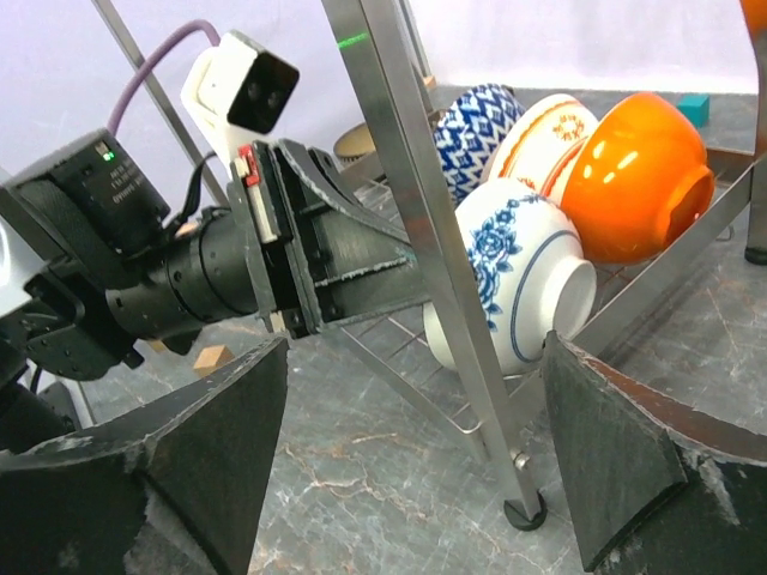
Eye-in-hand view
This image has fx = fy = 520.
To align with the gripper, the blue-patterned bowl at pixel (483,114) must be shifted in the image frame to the left.
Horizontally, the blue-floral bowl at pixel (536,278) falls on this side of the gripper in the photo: right
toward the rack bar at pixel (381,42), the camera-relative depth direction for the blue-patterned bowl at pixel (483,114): closer
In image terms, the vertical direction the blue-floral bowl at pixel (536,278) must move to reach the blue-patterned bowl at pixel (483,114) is up.
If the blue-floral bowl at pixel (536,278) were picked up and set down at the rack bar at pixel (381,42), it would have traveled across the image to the left.
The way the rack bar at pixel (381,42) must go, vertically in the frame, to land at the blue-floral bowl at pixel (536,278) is down.
